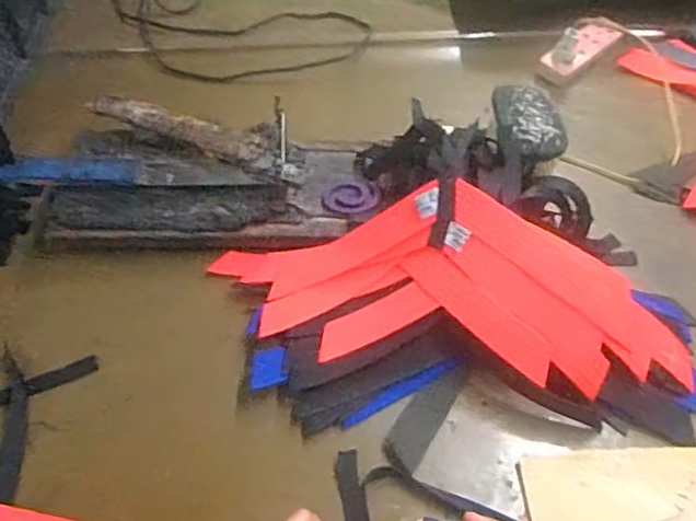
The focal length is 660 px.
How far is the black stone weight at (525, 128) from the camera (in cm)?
61.7
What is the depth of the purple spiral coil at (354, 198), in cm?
67.9
